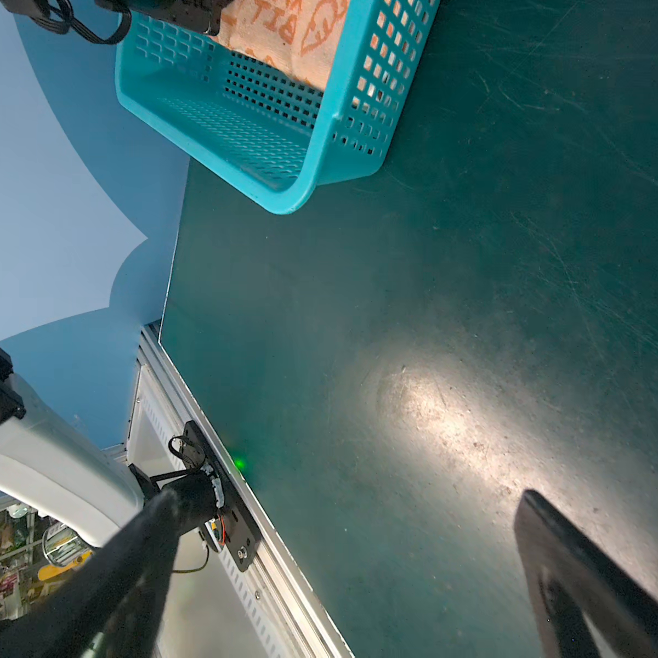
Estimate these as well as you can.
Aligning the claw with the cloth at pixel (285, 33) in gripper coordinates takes 4.0 centimetres left and 14.4 centimetres up.
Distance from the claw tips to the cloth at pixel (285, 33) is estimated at 36.2 centimetres.
